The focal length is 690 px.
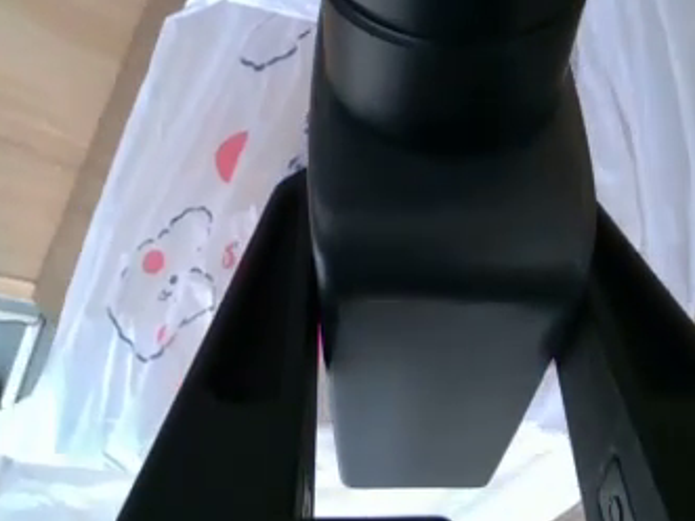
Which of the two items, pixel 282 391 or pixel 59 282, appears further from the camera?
pixel 59 282

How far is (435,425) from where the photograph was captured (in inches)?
4.94

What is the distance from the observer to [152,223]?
0.333m

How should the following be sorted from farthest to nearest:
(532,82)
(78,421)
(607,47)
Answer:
(78,421) > (607,47) > (532,82)

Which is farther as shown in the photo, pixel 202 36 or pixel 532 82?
pixel 202 36

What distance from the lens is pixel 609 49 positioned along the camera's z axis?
222 millimetres

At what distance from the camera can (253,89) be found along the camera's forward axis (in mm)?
342

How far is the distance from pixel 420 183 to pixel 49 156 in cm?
64.8

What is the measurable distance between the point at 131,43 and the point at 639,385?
66.3cm

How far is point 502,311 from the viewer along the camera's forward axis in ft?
0.285

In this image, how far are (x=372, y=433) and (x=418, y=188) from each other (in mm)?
64

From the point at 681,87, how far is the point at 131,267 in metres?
0.249

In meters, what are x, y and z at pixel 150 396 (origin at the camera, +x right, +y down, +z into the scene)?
(-0.096, 0.066, 0.340)

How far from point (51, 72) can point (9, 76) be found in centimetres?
3.6

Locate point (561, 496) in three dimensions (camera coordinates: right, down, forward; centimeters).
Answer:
(5.9, 6.5, 19.1)

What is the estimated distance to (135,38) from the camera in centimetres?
65.2

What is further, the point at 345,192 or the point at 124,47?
the point at 124,47

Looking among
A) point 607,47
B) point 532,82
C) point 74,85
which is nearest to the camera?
point 532,82

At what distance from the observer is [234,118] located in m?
0.341

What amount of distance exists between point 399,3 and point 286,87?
0.977 ft

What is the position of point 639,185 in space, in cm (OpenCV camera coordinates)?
(8.7, -2.2, 20.2)

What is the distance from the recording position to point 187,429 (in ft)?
0.257

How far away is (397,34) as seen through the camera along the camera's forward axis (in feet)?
0.223
